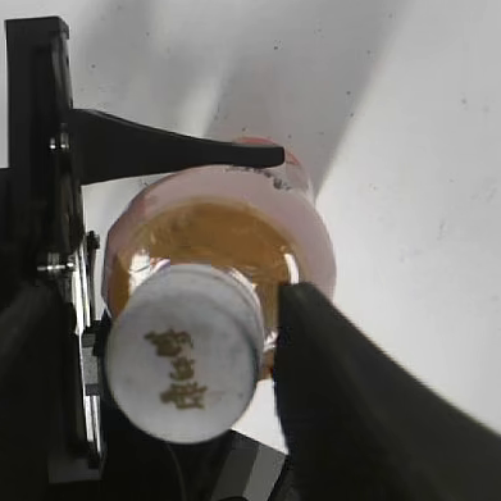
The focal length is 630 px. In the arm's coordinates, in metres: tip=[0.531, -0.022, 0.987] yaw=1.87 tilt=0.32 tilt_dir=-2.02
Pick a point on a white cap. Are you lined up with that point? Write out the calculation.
White cap: at (183, 353)
Spot straight below the gripper: (167, 332)
Offset right in the picture: about 0.007 m
Offset up in the picture: about 0.004 m
Picture right, in the arm's axes = (cos(yaw), sin(yaw)) = (cos(1.87), sin(1.87)) = (-0.295, 0.956)
Picture up, in the arm's axes = (-sin(yaw), cos(yaw)) = (-0.956, -0.295)
Move = offset right * picture right + offset up * picture up = 0.007 * (-0.295, 0.956) + 0.004 * (-0.956, -0.295) = (-0.006, 0.006) m
Target = tip + move = (0.531, -0.022) + (-0.006, 0.006) = (0.525, -0.016) m
Length of the move = sqrt((-0.006)^2 + 0.006^2) = 0.008 m
Lined up (within 0.02 m)? 0.008 < 0.02, so yes
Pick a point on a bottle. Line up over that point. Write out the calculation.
Bottle: at (203, 249)
Spot straight below the gripper: (167, 332)
Offset right in the picture: about 0.003 m
Offset up in the picture: about 0.011 m
Picture right, in the arm's axes = (cos(yaw), sin(yaw)) = (cos(1.87), sin(1.87)) = (-0.295, 0.956)
Picture up, in the arm's axes = (-sin(yaw), cos(yaw)) = (-0.956, -0.295)
Move = offset right * picture right + offset up * picture up = 0.003 * (-0.295, 0.956) + 0.011 * (-0.956, -0.295) = (-0.011, 0.000) m
Target = tip + move = (0.531, -0.022) + (-0.011, 0.000) = (0.520, -0.022) m
Length of the move = sqrt((-0.011)^2 + 0.000^2) = 0.011 m
Lined up to begin with (within 0.02 m)? 0.011 < 0.02, so yes
